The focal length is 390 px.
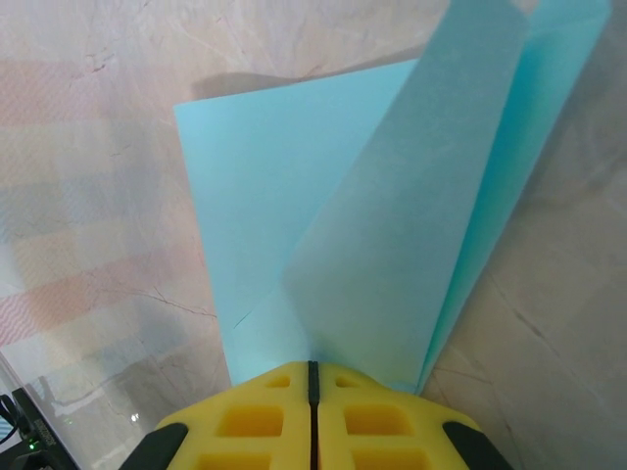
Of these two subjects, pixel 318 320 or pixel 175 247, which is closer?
pixel 318 320

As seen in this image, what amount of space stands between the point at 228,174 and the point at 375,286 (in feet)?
0.15

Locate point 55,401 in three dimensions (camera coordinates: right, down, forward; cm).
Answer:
(-22.8, 14.9, 34.3)

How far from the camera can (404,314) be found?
7.3 cm

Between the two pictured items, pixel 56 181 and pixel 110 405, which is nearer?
pixel 56 181

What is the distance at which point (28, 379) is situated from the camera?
405 millimetres

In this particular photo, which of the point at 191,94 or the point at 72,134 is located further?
the point at 72,134

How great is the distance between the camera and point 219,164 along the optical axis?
3.72 inches

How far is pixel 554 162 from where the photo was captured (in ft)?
0.17

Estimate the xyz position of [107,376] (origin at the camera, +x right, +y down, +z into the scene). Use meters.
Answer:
(-0.113, 0.078, 0.213)

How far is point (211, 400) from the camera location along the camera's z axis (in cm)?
7.1

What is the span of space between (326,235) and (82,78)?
0.364 feet

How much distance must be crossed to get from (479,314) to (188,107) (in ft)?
0.27

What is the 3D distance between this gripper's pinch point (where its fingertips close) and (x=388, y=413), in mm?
27

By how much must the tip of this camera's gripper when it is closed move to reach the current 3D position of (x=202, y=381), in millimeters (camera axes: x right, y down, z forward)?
(-40, 17, 45)

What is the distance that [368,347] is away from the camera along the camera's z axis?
0.265 ft

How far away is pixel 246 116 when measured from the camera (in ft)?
0.28

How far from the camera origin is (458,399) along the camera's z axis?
7.1cm

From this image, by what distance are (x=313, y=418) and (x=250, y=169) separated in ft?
0.18

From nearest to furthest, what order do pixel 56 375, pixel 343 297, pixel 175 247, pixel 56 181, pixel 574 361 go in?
pixel 574 361 < pixel 343 297 < pixel 175 247 < pixel 56 181 < pixel 56 375

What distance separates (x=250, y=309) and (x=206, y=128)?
0.157ft

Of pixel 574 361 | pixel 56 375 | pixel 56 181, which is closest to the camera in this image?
pixel 574 361

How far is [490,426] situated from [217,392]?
92 millimetres

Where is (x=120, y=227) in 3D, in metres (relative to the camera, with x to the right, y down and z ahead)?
(-0.071, -0.003, 0.145)

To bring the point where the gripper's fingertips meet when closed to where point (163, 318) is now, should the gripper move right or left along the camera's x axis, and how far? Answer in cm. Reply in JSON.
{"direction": "left", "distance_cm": 5.6}

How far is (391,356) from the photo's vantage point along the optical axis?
0.08m

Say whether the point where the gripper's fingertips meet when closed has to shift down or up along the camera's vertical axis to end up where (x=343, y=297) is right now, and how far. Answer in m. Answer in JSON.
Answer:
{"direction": "up", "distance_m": 0.022}
